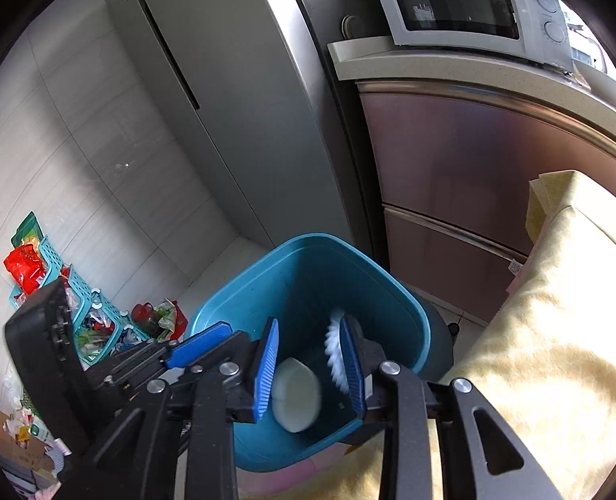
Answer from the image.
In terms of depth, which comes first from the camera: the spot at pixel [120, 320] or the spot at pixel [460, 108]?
the spot at pixel [460, 108]

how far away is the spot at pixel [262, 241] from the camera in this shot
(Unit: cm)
121.6 centimetres

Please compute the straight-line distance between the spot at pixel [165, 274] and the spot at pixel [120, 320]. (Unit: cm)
38.4 centimetres

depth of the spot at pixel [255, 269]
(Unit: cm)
25.6 centimetres

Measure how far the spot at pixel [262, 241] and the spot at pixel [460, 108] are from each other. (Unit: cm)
105.6 centimetres

